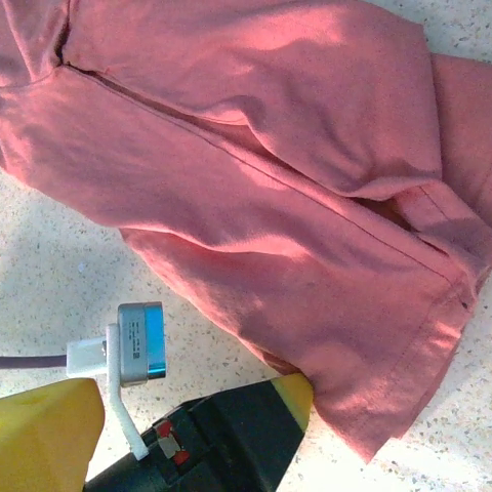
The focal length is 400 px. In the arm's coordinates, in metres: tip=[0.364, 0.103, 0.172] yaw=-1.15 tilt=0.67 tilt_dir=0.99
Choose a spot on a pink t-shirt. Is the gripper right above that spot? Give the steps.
Pink t-shirt: at (272, 186)
Going straight down, the gripper lands at: (401, 332)
Error right in the image ≈ -0.079 m
Error up in the image ≈ 0.092 m
Image right, in the arm's axes = (cos(yaw), sin(yaw)) = (cos(-1.15), sin(-1.15)) = (0.408, -0.913)
Image up, in the arm's axes = (-sin(yaw), cos(yaw)) = (0.913, 0.408)
Move = error right · image right + error up · image up = -0.079 · (0.408, -0.913) + 0.092 · (0.913, 0.408) = (0.052, 0.110) m
Target = tip + move = (0.364, 0.103) + (0.052, 0.110) = (0.416, 0.213) m
Distance to move = √(0.052² + 0.110²) = 0.122 m
Lined up (within 0.02 m)? 0.122 ≥ 0.02, so no
